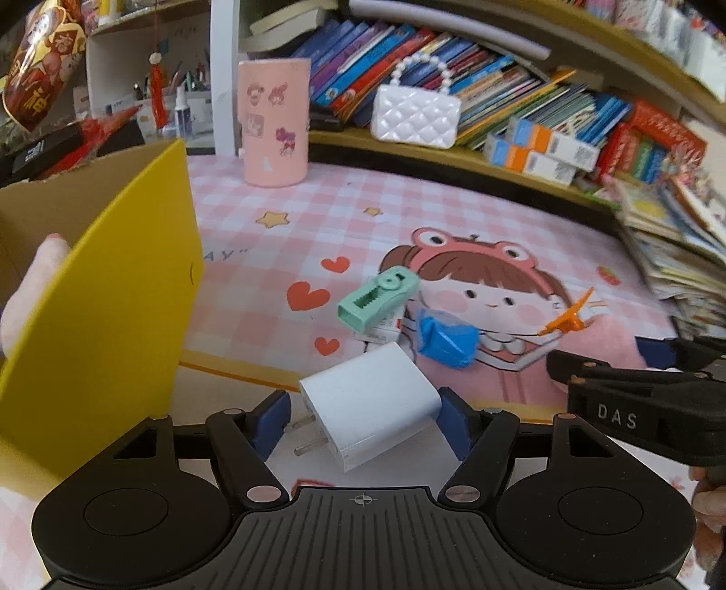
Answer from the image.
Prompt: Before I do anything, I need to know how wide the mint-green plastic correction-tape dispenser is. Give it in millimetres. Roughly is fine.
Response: Approx. 23 mm

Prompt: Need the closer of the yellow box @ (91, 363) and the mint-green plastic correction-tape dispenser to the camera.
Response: The yellow box

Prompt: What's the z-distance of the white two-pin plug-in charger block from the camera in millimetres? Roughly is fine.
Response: Approx. 132 mm

